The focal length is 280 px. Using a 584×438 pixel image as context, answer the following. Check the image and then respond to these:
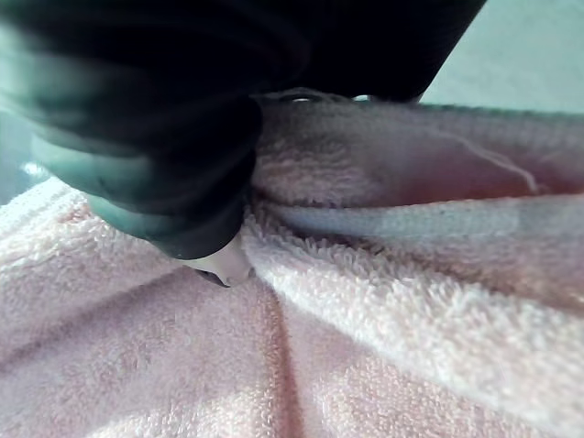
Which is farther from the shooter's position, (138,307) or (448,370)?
(138,307)

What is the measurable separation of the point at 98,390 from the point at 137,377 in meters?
0.013

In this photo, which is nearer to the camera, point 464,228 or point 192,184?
point 192,184

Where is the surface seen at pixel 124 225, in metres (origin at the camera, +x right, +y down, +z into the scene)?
(-0.039, 0.002, 0.064)

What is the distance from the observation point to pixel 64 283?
73 mm

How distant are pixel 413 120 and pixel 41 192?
110 mm

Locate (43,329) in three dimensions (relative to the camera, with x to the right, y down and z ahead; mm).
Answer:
(-80, 36, 85)

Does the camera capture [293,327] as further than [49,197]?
Yes

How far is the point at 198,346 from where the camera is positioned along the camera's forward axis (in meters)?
0.096

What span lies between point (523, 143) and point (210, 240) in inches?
3.89

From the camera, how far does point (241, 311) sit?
97 mm

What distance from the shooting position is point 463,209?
7.9 cm

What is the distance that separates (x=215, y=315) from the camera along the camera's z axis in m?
0.097

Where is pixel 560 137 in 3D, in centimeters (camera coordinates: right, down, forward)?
(8.2, -2.5, 8.6)

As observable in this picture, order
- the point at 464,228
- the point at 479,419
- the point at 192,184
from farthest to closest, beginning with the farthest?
the point at 479,419 > the point at 464,228 > the point at 192,184

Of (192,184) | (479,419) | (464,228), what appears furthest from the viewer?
(479,419)

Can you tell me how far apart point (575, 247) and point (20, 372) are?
17.7 centimetres

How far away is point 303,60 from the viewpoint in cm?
5.6

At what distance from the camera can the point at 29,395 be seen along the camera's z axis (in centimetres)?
8.6

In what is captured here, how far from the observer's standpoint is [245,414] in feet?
0.300

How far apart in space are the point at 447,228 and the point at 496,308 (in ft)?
0.077

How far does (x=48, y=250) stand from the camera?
69 mm

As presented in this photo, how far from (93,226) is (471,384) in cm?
10.7
